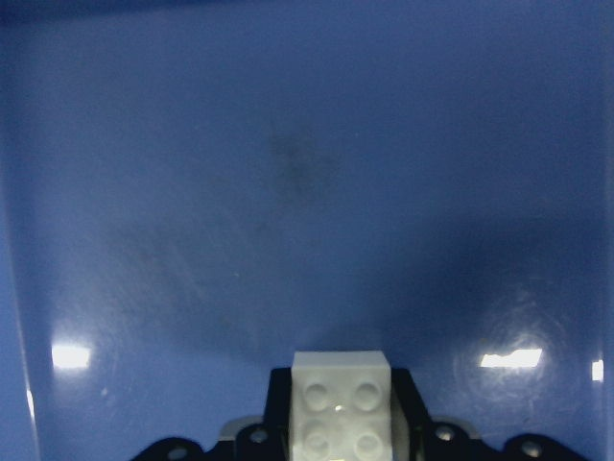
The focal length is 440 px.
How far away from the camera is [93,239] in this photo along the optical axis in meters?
0.161

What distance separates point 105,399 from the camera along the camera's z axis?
6.60 inches

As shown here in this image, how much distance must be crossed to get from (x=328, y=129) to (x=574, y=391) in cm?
12.6

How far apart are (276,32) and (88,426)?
16.1 centimetres

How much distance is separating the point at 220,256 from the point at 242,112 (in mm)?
51

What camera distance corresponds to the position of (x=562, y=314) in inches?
6.01

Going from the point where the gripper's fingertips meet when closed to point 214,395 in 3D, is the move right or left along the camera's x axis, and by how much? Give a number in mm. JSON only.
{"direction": "left", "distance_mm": 48}

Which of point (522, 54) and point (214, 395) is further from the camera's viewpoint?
point (214, 395)

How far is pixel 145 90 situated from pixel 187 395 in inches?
4.37

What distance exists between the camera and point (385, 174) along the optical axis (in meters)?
0.151

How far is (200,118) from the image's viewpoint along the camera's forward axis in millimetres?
153

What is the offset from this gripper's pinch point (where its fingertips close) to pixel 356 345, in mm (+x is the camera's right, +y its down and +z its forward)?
(4, -17, -2)

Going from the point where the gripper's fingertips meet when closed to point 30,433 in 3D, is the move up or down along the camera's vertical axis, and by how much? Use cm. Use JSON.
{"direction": "down", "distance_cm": 2.0}

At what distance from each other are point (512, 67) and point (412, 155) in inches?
1.67

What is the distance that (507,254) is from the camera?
0.151 meters

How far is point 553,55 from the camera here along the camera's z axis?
14.3 centimetres

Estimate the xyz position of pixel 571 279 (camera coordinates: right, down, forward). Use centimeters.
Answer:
(8.9, 1.7, 15.1)

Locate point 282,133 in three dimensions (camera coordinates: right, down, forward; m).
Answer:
(-0.010, -0.033, 0.152)

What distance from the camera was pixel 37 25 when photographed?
153 millimetres

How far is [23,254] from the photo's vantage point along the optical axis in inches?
6.41

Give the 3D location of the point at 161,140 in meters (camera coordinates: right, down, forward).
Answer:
(-0.052, -0.031, 0.155)

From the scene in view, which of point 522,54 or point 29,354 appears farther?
point 29,354

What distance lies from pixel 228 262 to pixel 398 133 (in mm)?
74

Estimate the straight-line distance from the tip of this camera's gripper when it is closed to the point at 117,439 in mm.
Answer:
89
